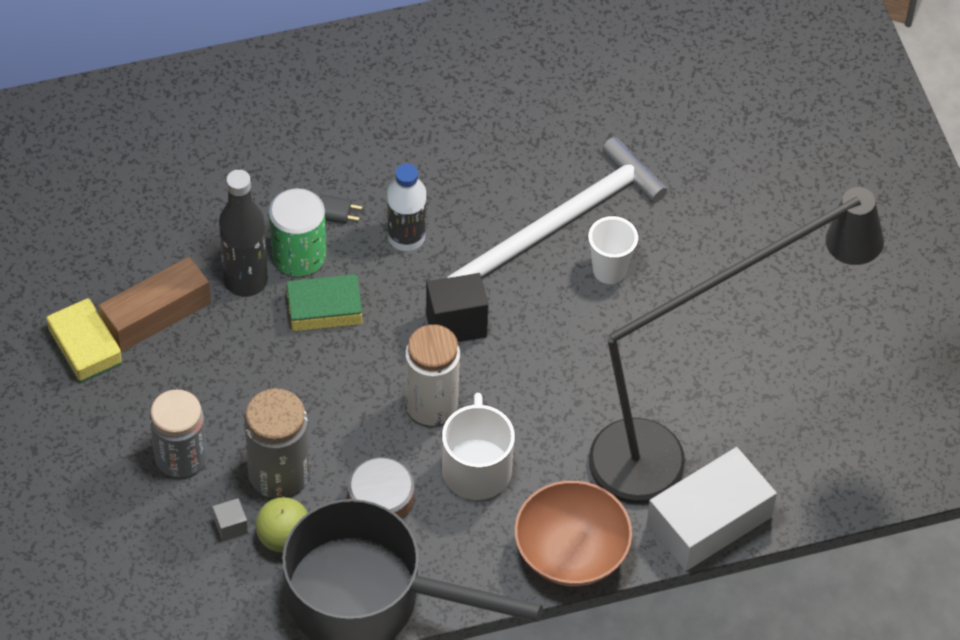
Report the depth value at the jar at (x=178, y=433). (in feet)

Approx. 12.6 feet.

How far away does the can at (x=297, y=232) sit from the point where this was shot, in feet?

Approx. 13.2 feet.

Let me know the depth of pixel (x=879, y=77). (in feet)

Approx. 14.2 feet.

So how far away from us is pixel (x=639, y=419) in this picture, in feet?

Approx. 13.1 feet.

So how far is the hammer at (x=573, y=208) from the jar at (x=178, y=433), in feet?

Approx. 2.2 feet.

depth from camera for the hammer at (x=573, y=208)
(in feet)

Approx. 13.7 feet.

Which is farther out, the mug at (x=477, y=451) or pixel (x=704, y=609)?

Pixel (x=704, y=609).

